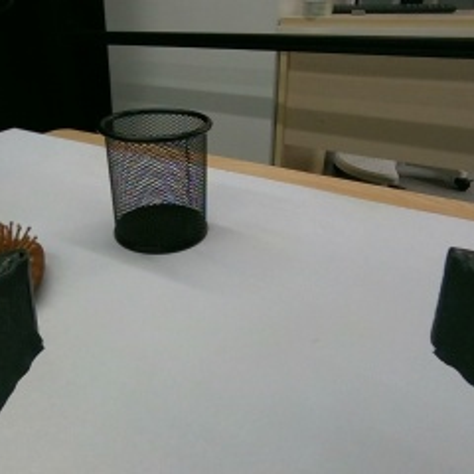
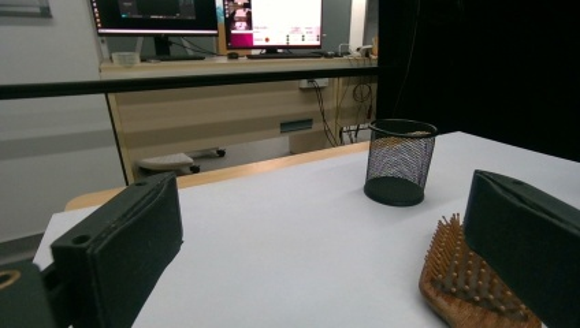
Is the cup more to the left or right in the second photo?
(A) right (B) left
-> (A)
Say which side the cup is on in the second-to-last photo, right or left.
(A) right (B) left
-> (B)
